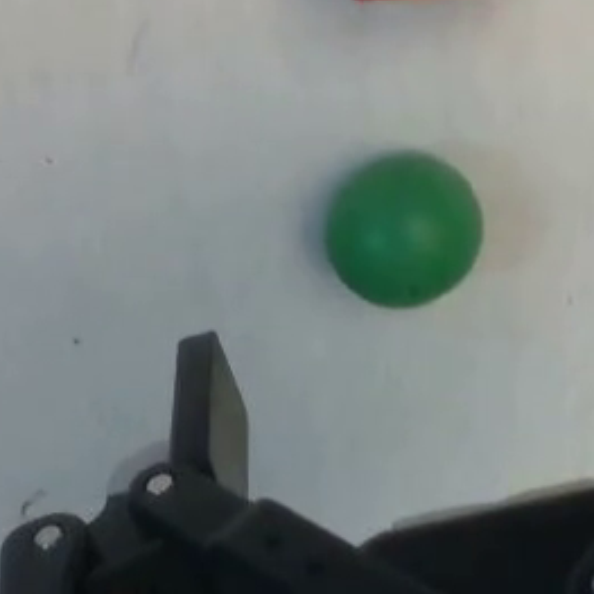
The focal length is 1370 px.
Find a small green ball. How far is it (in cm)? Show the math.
Pixel: (405, 222)
Edges: (333, 265), (474, 194)
Span in the image = √((474 - 333)² + (265 - 194)²) = 158 px
Actual span ≈ 4.3 cm
Distance from the camera = focal length × actual span / span in the image = 1370 × 4.3 / 158 = 37.3 cm
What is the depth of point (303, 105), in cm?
38.7
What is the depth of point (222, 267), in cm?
42.1
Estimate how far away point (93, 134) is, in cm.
39.5
